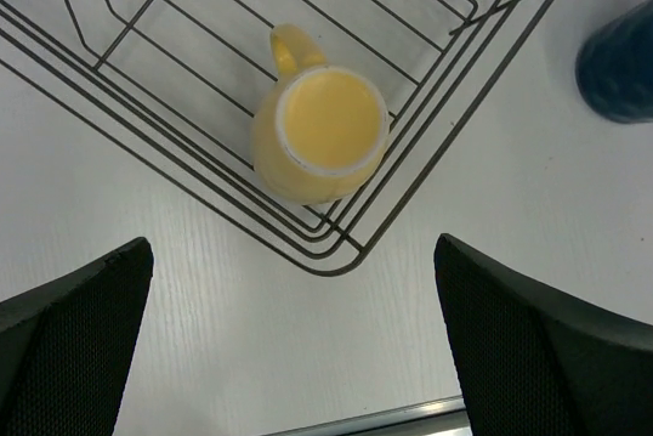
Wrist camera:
Camera depth of the dish rack at [132, 5] relative to the pale cream-yellow mug at [321, 124]: farther.
The pale cream-yellow mug at [321, 124], as compared with the dish rack at [132, 5], is found further to the right in the image.
The pale cream-yellow mug at [321, 124], when compared with the dark blue mug at [625, 66] in the photo, sits on the left.
In image terms, the vertical direction the pale cream-yellow mug at [321, 124] must move to reach the dish rack at [132, 5] is up.
